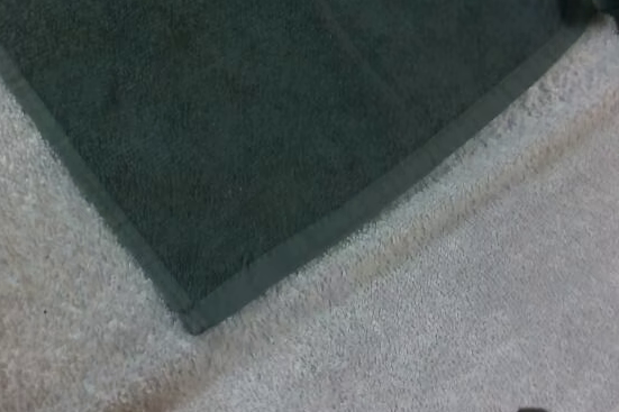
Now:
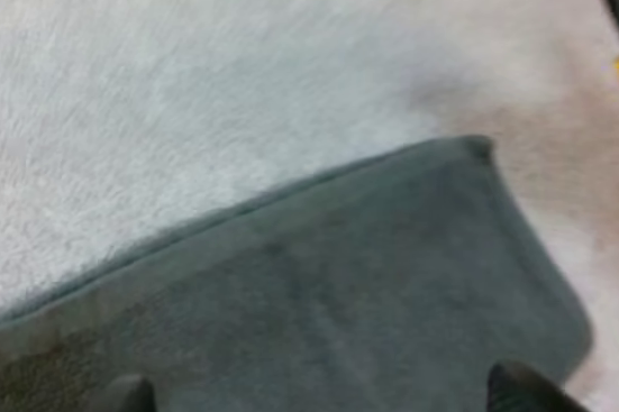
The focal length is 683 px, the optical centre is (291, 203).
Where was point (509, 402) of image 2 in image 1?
on the gripper
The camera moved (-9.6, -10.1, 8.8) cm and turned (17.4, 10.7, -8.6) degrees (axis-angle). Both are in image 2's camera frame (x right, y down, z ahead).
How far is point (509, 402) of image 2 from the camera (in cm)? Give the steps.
In image 1: it moves with the camera, so can't triangulate
Depth: about 9.3 cm
